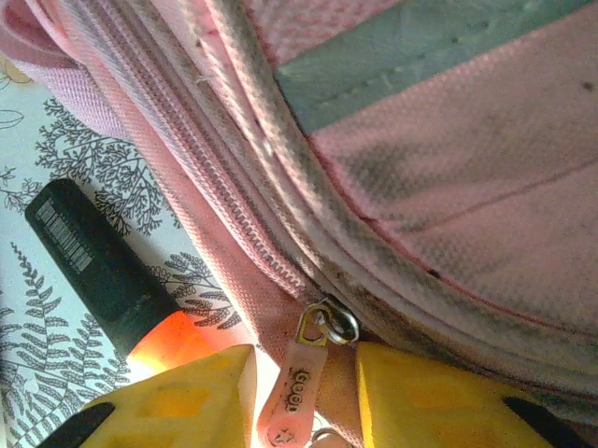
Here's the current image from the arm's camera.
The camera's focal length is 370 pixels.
Prompt: In the actual world, the spot at pixel (261, 269) is how far from the spot at pixel (300, 240) (m)?
Response: 0.017

Prompt: In the actual world, the spot at pixel (160, 393) is how far from the spot at pixel (511, 203) (m)?
Response: 0.077

Prompt: In the actual world, the spot at pixel (374, 371) is how far from the spot at pixel (294, 371) (m)?
Response: 0.021

Prompt: does the spot at pixel (294, 371) exceed 0.063 m in distance from the camera
(yes/no)
Response: Yes.

